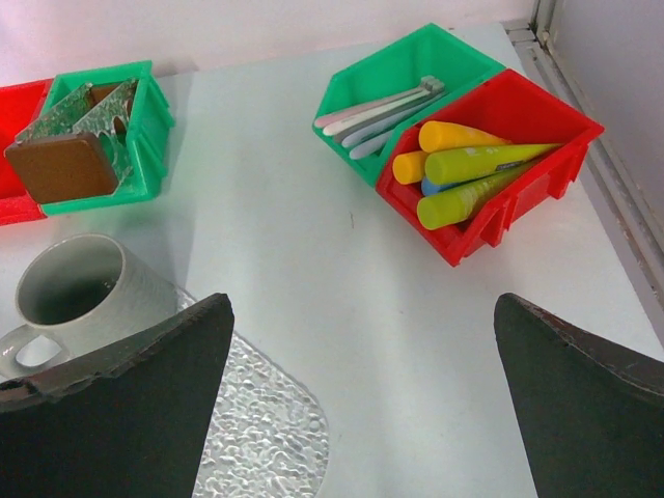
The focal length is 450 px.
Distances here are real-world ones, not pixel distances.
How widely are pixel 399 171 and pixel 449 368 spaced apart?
0.602 feet

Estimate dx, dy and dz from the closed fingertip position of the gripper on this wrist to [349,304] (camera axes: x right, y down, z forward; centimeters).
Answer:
(0.7, 3.4, 26.9)

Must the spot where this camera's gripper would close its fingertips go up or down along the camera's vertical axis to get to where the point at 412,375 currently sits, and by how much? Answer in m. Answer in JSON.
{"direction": "down", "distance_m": 0.089}

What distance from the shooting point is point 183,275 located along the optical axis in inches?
18.45

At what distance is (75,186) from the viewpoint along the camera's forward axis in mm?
441

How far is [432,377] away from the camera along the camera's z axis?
1.211ft

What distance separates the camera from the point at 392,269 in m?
0.431

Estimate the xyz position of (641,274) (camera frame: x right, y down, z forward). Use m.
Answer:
(0.298, 0.025, 0.407)

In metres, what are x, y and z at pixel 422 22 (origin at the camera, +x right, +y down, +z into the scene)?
(0.132, -0.328, 0.637)

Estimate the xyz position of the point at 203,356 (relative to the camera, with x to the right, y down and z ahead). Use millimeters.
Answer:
(-35, 30, 126)

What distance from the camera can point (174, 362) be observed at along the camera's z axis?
4.23 inches

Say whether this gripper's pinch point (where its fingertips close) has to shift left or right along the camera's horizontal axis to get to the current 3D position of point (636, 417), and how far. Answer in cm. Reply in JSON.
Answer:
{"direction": "right", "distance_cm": 4.0}

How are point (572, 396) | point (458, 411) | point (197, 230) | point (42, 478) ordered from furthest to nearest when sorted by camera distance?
point (197, 230), point (458, 411), point (572, 396), point (42, 478)

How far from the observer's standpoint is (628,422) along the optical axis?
7.1 cm

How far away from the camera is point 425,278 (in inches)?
16.52

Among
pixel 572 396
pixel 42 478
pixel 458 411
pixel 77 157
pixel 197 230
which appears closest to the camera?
pixel 42 478

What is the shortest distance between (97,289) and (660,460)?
0.467 m

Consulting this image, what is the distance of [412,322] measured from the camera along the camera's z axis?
0.398 m

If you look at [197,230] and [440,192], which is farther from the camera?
[197,230]

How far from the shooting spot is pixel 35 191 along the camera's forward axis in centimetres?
44.3

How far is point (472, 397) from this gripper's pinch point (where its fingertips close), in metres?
0.252

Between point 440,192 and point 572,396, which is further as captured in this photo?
point 440,192

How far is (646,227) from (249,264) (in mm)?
425

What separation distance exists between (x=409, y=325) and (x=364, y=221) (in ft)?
0.411

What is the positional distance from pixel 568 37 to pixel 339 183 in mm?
395

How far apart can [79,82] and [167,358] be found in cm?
58.3

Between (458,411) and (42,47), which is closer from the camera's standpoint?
(458,411)
